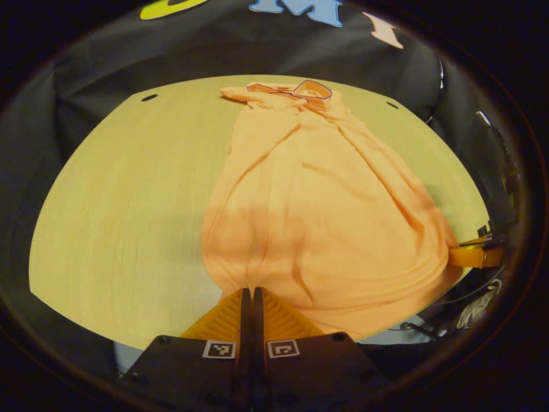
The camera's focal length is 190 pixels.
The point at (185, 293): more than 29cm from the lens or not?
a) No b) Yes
a
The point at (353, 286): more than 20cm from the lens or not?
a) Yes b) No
b
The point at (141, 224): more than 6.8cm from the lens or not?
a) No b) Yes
b
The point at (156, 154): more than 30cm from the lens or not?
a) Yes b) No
b
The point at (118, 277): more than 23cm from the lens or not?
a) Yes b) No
b
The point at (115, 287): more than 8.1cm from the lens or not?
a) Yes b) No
a
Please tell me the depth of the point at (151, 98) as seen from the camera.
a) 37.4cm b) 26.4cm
a
